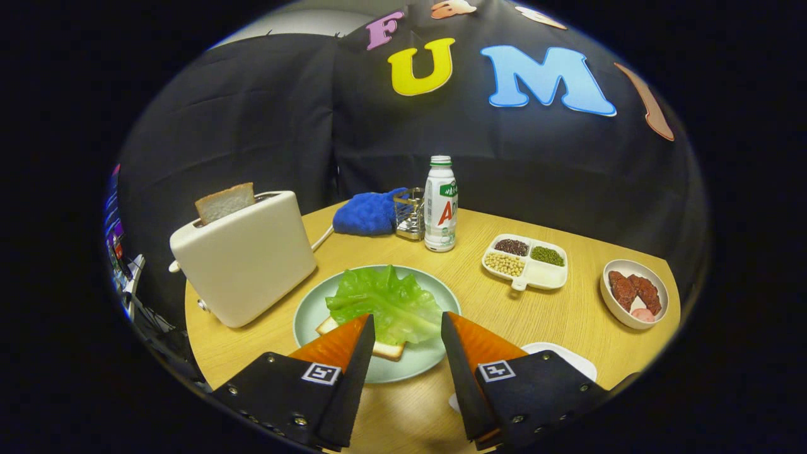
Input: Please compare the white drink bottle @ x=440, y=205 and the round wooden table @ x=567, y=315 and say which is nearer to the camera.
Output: The round wooden table.
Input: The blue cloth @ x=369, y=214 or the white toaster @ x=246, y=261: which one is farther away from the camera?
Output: The blue cloth.
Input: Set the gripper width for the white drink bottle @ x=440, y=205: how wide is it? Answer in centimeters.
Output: 6 cm.
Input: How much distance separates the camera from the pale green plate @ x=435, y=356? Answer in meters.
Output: 0.18 m.
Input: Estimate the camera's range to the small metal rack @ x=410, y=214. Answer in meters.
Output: 0.46 m.
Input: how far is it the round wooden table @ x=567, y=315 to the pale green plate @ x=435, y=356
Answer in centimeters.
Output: 21 cm.
